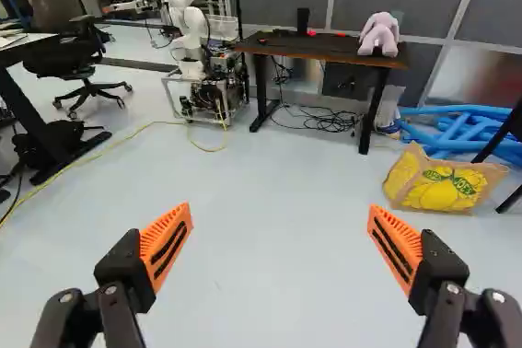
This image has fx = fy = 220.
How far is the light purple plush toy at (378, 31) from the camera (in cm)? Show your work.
True size: about 23.8 cm
Endpoints: (377, 54), (380, 11)
Size in pixels = sqrt((380 - 377)^2 + (54 - 11)^2) = 43 px
Distance = focal length * true size / size in pixels = 220 * 23.8 / 43 = 121.8 cm
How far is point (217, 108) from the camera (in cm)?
173.6
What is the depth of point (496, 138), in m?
1.26
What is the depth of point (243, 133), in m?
1.80
